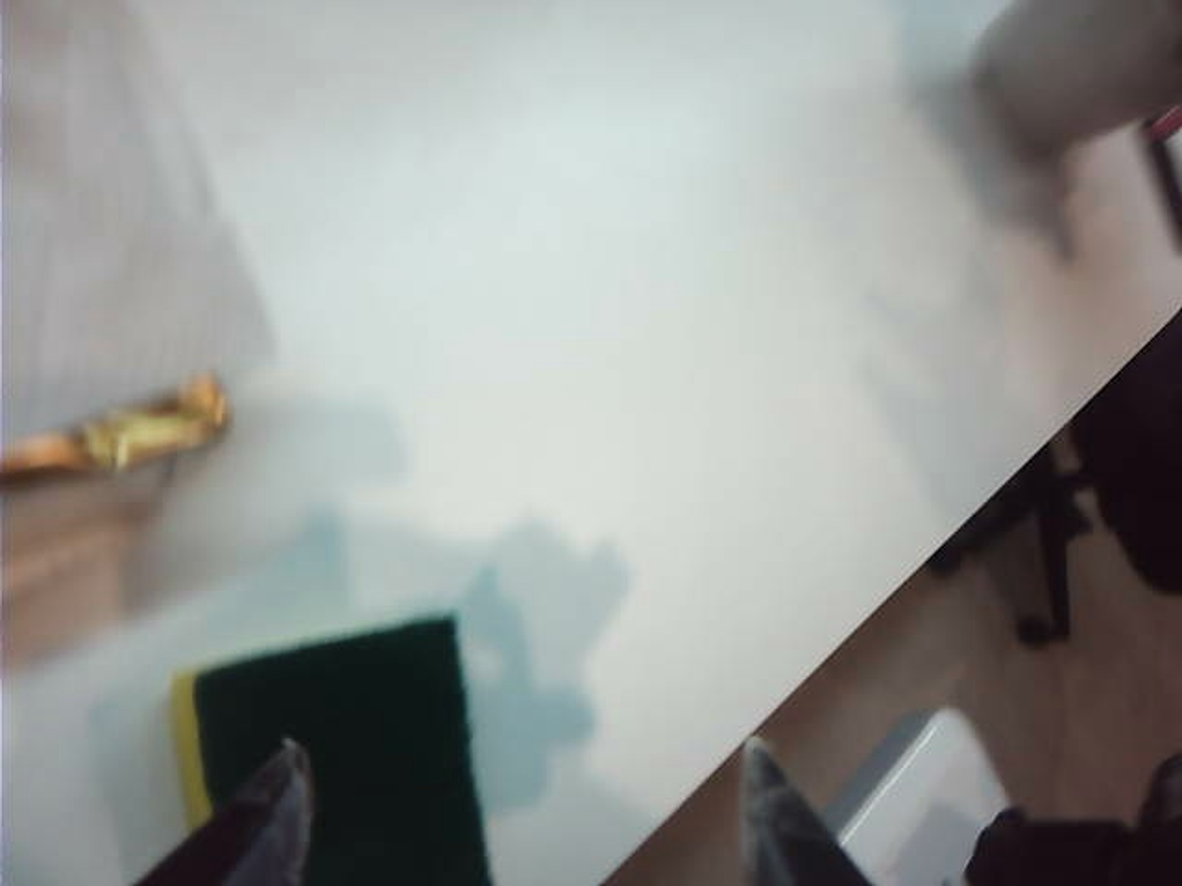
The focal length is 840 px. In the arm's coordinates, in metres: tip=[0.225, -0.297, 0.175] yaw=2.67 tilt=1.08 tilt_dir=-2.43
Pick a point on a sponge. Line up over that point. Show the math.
Sponge: at (372, 702)
Spot straight below the gripper: (203, 812)
Error right in the picture ≈ 0.030 m
Error up in the picture ≈ 0.027 m
Picture right, in the arm's axes = (cos(yaw), sin(yaw)) = (cos(2.67), sin(2.67)) = (-0.891, 0.454)
Picture up, in the arm's axes = (-sin(yaw), cos(yaw)) = (-0.454, -0.891)
Move = error right · picture right + error up · picture up = 0.030 · (-0.891, 0.454) + 0.027 · (-0.454, -0.891) = (-0.039, -0.010) m
Target = tip + move = (0.225, -0.297) + (-0.039, -0.010) = (0.186, -0.307) m
Length of the move = √((-0.039)² + (-0.010)²) = 0.040 m
Lined up to begin with (within 0.02 m)? 0.040 ≥ 0.02, so no
